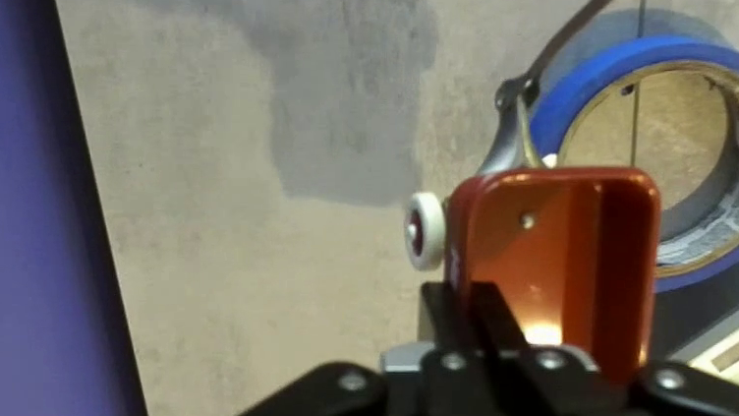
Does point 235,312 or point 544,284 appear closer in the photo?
point 544,284

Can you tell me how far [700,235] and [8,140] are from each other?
29.0 cm

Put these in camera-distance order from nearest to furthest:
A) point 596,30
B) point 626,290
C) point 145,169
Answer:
point 626,290 → point 596,30 → point 145,169

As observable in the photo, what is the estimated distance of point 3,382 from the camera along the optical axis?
1.124 feet

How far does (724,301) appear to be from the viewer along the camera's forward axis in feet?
1.03

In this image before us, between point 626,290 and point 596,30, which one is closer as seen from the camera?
point 626,290

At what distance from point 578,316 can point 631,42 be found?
134mm

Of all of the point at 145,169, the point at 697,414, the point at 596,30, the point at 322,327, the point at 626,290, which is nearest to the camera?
the point at 697,414

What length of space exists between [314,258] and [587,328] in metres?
0.15

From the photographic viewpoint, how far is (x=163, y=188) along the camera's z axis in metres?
0.30

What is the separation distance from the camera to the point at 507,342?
13.7 cm

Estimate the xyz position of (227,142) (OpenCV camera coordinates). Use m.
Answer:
(-0.059, -0.027, 0.299)

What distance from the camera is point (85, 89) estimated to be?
0.959 ft

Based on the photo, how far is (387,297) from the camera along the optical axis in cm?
31.8

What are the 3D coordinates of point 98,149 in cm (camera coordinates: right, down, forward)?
(-11.4, -2.4, 30.0)

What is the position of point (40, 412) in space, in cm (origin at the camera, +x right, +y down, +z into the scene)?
(-16.5, 10.3, 34.8)

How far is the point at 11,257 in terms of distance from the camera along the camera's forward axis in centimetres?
32.2

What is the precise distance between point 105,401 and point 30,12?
0.18m

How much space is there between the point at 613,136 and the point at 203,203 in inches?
6.70

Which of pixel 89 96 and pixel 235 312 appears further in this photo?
pixel 235 312

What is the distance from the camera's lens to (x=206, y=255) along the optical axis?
1.032 ft

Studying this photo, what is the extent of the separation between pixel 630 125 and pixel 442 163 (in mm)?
74

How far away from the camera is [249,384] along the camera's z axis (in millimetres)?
334
